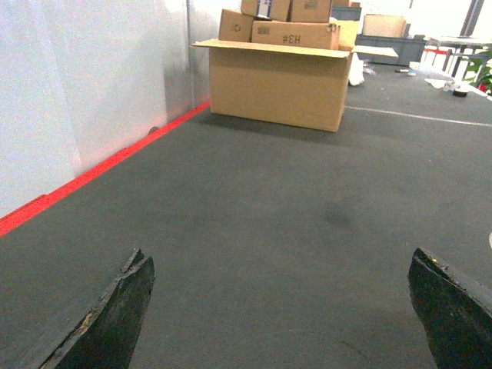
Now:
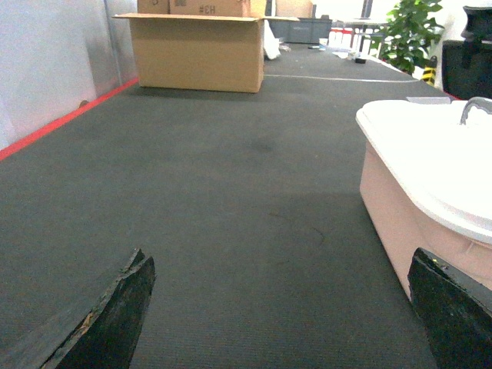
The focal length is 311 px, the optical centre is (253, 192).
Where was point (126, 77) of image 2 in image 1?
[199, 99]
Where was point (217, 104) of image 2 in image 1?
[290, 145]
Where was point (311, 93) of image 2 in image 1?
[400, 138]
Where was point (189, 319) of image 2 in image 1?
out of view
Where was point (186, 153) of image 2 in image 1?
[247, 216]
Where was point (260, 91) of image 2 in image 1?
[339, 130]
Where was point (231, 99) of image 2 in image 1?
[305, 139]
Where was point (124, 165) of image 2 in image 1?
[176, 226]
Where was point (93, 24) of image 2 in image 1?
[173, 50]
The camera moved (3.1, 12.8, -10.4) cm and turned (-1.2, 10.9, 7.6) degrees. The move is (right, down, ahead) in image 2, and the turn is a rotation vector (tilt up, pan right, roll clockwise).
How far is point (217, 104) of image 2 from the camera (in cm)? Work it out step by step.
Match in image 1: (290, 145)
Lens distortion: small
Corrected for the turn = (290, 145) rotated by (1.2, -10.9, -7.6) degrees = (224, 138)
Shift in y = 138 - 104 = 34 px
Pixels from centre = 138 - 192 = -54 px
Depth = (focal length * move down - pixels from centre * move ahead) / shift = (311 * 12.8 - (-54) * (-10.4)) / 34 = (3980.8 - 561.6) / 34 = 3419.2 / 34 = 100.6 cm
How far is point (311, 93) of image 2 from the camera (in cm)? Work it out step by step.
Match in image 1: (400, 138)
Lens distortion: small
Corrected for the turn = (400, 138) rotated by (1.2, -10.9, -7.6) degrees = (325, 121)
Shift in y = 121 - 93 = 28 px
Pixels from centre = 121 - 192 = -71 px
Depth = (focal length * move down - pixels from centre * move ahead) / shift = (311 * 12.8 - (-71) * (-10.4)) / 28 = (3980.8 - 738.4) / 28 = 3242.4 / 28 = 115.8 cm
